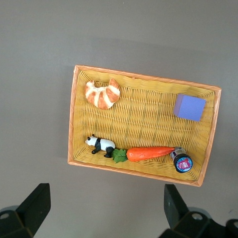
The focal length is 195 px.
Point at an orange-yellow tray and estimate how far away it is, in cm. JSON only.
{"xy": [71, 125], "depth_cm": 54.9}
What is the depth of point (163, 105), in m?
0.577
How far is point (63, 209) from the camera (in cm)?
66.2
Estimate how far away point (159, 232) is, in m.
0.653
